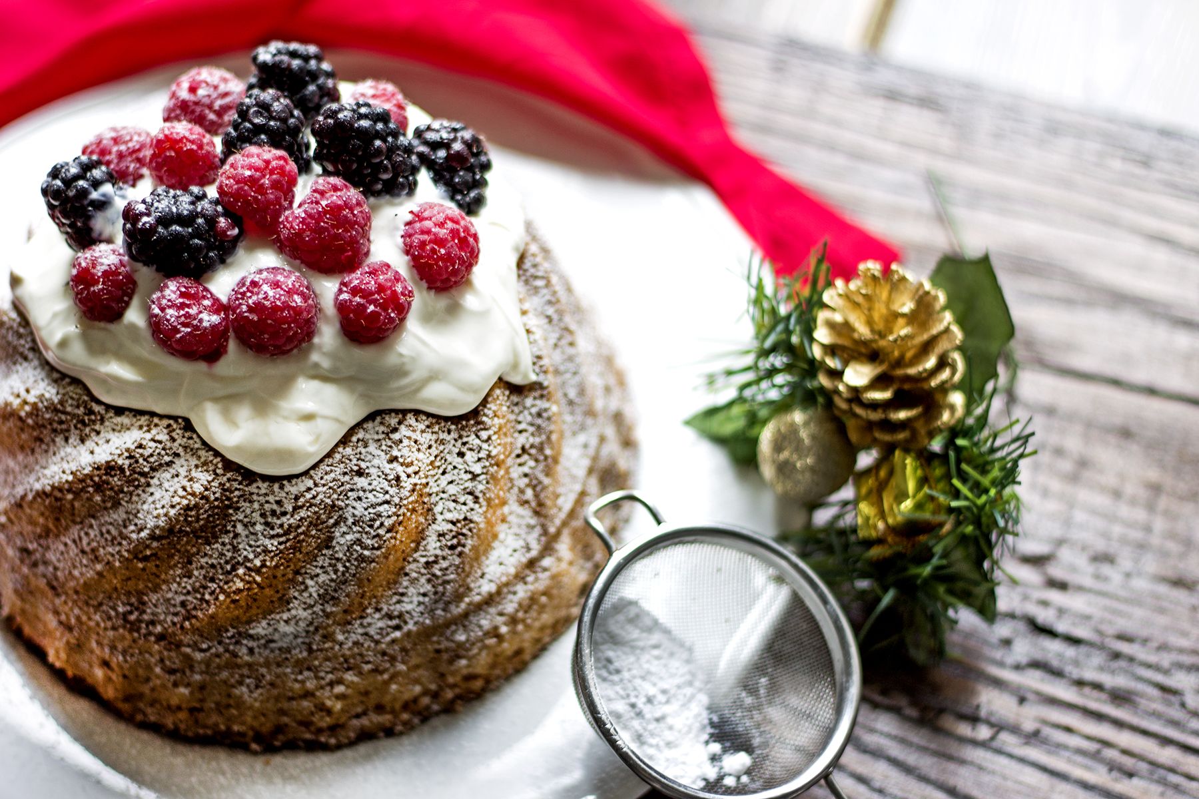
How far is the gold ornament ball from where the picture was taken? Give it in m.
0.366
What's the camera's distance to the sugar-dusted raspberry located at (328,228)? Give it in m.
0.318
Give me a length estimate for the artificial pine sprig located at (950,489). Give it in m.
0.102
Looking at the sugar-dusted raspberry located at (328,228), how wide is it? Give it in m.
0.019
Say which is nearer to the lens: the artificial pine sprig located at (950,489) or the blackberry located at (180,232).
blackberry
Guess how far the gold painted pine cone is from the lens. Give it in m.
0.350
Give your best guess for how wide the gold ornament ball is. Give it in m.
0.024
